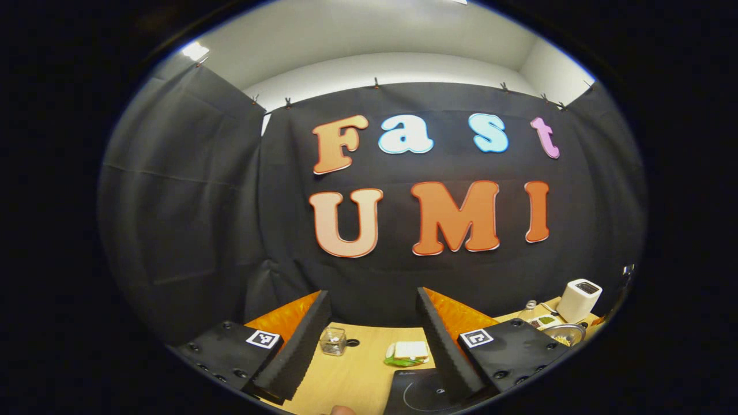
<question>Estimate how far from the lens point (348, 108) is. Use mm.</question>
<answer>Somewhere near 761 millimetres.</answer>
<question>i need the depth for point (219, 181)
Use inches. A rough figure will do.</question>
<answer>Approximately 22 inches.</answer>
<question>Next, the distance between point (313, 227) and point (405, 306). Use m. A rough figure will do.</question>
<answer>Roughly 0.53 metres in a straight line.</answer>
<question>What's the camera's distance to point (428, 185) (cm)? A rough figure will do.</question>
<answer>Somewhere near 64 centimetres.</answer>
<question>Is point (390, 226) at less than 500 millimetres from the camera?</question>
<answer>no</answer>
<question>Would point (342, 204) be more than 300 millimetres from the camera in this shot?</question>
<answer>yes</answer>
